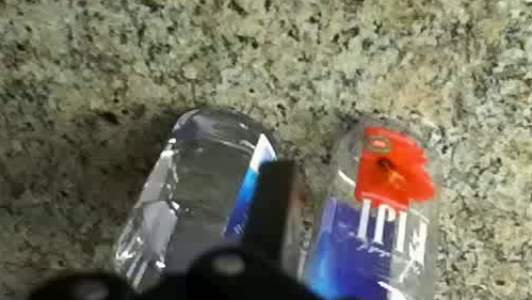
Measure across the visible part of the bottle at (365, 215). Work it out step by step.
Actual size ≈ 6.5 cm
Edges: (323, 202), (436, 238)
Size in the image = √((436 − 323)² + (238 − 202)²) = 119 px
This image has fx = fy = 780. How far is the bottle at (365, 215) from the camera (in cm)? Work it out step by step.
Distance from the camera = focal length × actual size / size in the image = 780 × 6.5 / 119 = 42.6 cm
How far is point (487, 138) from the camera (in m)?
0.475
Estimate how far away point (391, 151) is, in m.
0.448
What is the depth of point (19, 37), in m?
0.468
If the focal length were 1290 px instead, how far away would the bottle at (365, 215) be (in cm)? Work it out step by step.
Distance from the camera = focal length × actual size / size in the image = 1290 × 6.5 / 119 = 70.5 cm
